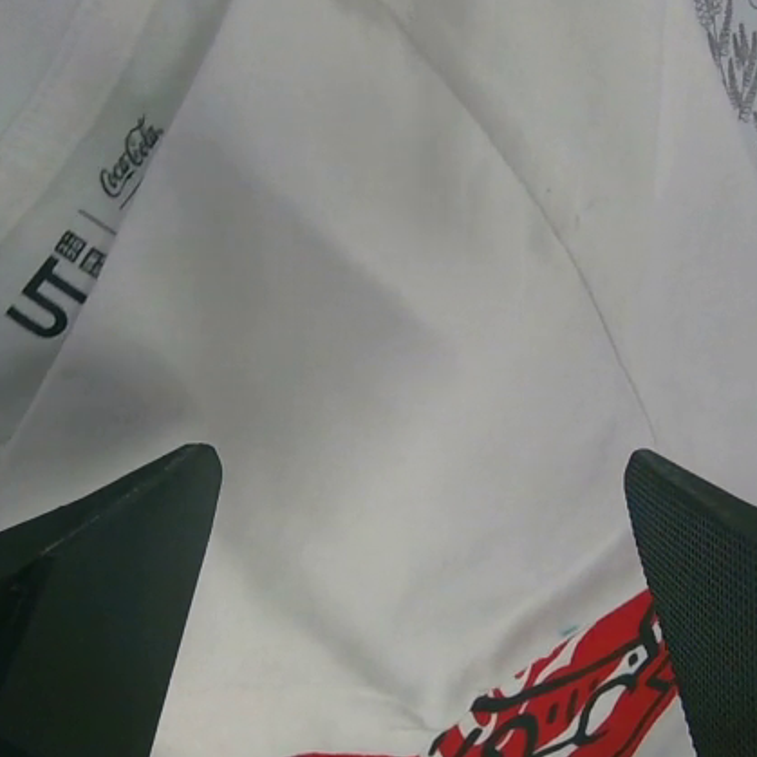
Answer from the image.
Q1. To come at the red logo from its side facing the gripper, should you approach it from its right or left, in the camera's view?
A1. left

Q2. Would a sideways shift to the camera's left take the gripper toward or away from the red logo?
A2. away from

